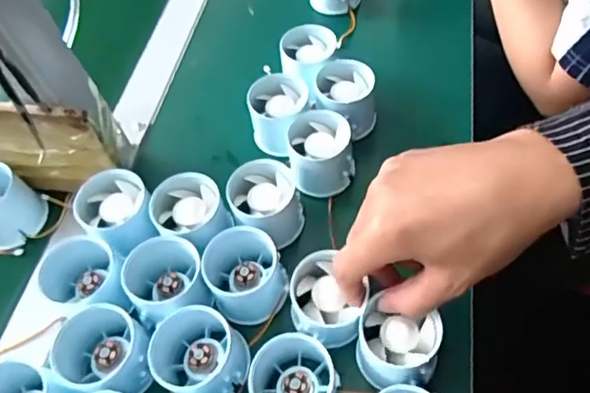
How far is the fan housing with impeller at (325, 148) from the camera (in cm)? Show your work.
Opposite edges: (321, 109), (321, 198)
Physical span: about 7.3 cm
Span in pixels = 198 - 109 = 89 px
Focal length: about 530 px
Depth = focal length * physical span / span in pixels = 530 * 7.3 / 89 = 43.5 cm
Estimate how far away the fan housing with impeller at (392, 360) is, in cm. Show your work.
Opposite edges: (381, 291), (381, 389)
Physical span: about 6.5 cm
Span in pixels = 389 - 291 = 98 px
Depth = focal length * physical span / span in pixels = 530 * 6.5 / 98 = 35.2 cm
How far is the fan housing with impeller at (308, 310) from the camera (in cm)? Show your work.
Opposite edges: (328, 249), (328, 348)
Physical span: about 6.9 cm
Span in pixels = 348 - 249 = 99 px
Depth = focal length * physical span / span in pixels = 530 * 6.9 / 99 = 36.9 cm
